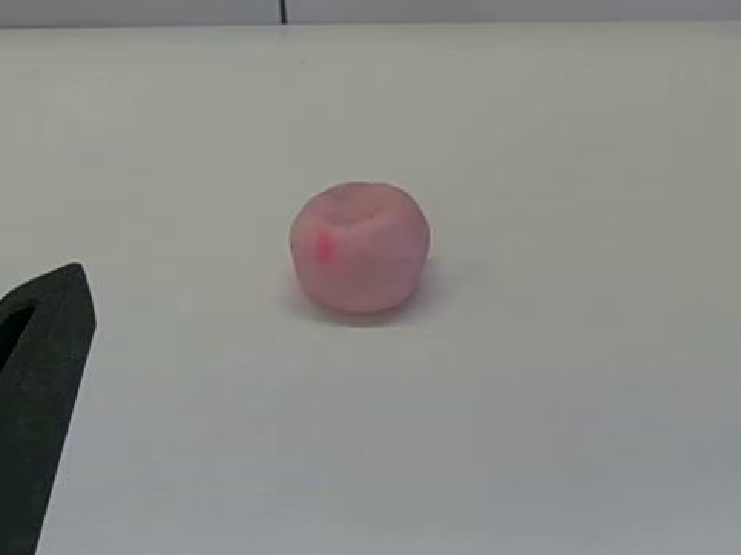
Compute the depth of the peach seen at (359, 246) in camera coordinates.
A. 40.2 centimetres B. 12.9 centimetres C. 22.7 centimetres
A

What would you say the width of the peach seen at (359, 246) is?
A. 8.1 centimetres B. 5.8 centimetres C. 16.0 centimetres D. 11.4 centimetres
B

